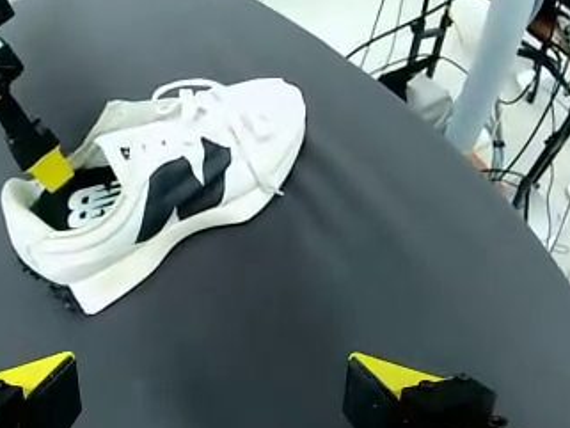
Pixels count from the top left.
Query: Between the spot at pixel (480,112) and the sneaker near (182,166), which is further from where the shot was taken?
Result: spot at pixel (480,112)
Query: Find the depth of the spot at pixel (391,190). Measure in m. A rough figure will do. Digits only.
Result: 0.35
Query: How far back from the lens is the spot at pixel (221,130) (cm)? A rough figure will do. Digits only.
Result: 28
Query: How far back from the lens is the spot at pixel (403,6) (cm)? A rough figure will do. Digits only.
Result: 218
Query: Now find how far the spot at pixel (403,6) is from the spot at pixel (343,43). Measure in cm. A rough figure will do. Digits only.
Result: 76
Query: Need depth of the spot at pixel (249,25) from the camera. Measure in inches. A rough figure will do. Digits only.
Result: 20
